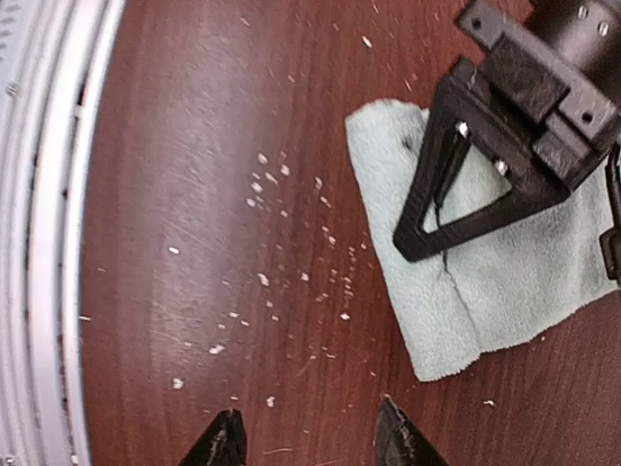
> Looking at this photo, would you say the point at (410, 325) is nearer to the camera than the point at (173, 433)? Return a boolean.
true
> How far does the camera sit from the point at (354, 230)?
approx. 7.6 inches
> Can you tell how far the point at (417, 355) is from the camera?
approx. 6.6 inches
